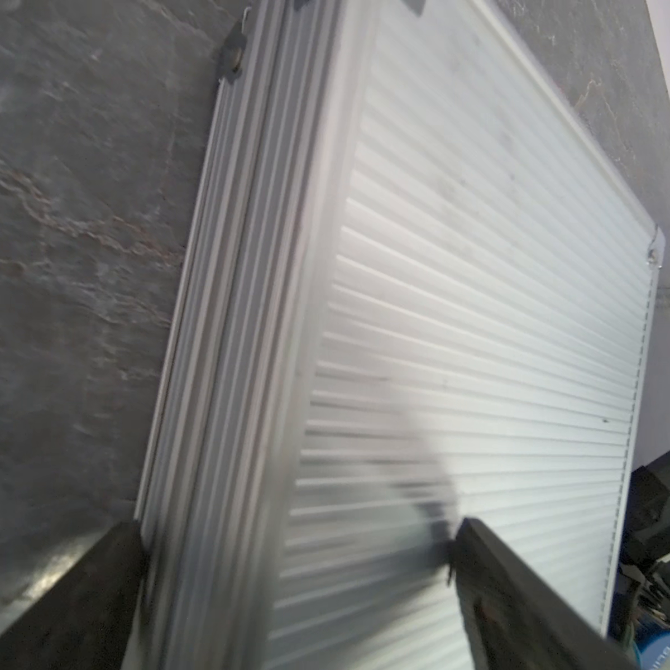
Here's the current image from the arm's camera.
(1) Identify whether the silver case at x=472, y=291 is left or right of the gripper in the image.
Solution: right
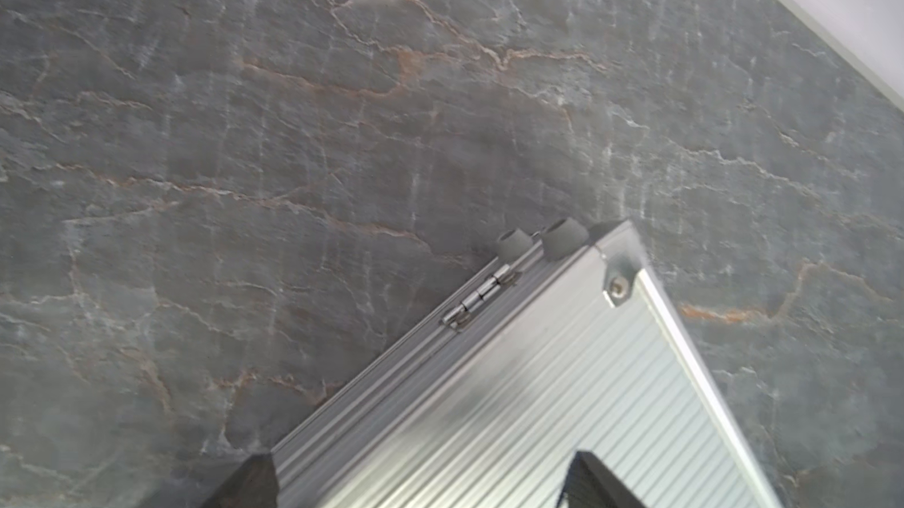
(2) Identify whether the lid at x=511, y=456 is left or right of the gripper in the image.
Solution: right
